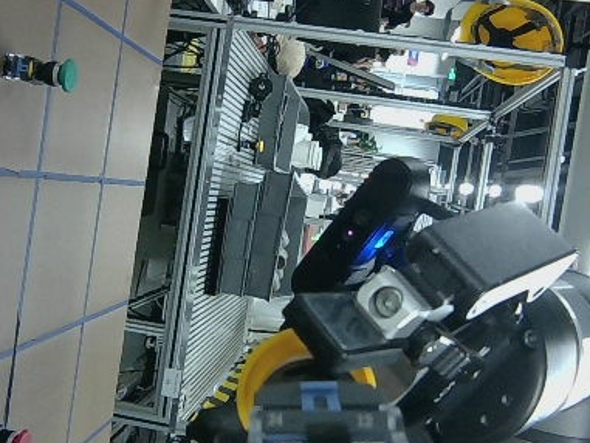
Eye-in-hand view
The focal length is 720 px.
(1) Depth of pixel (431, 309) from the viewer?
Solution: Depth: 20.7 centimeters.
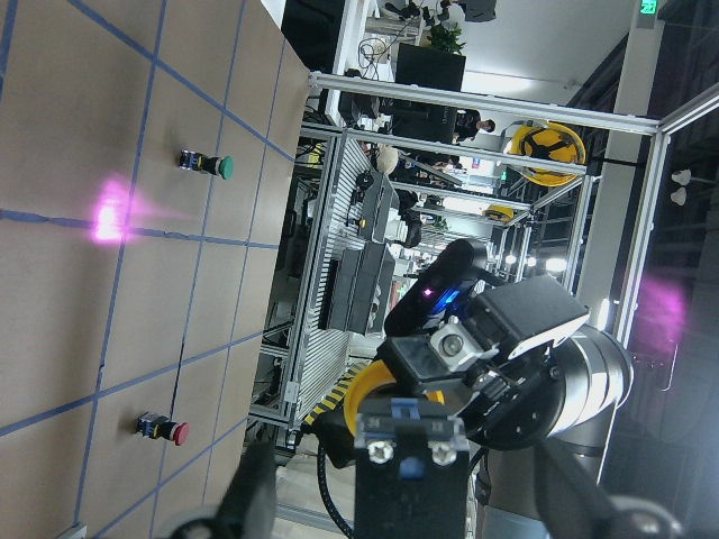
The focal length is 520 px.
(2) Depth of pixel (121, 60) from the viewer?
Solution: Depth: 65.7 centimeters.
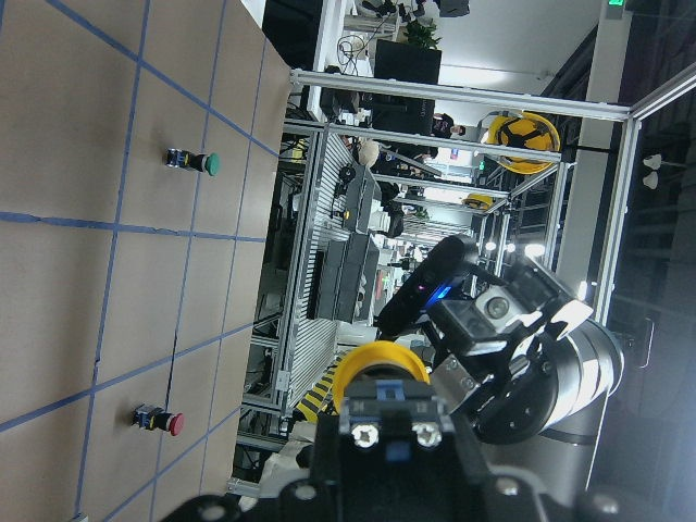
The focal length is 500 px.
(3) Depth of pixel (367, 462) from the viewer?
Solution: Depth: 13.4 centimeters.
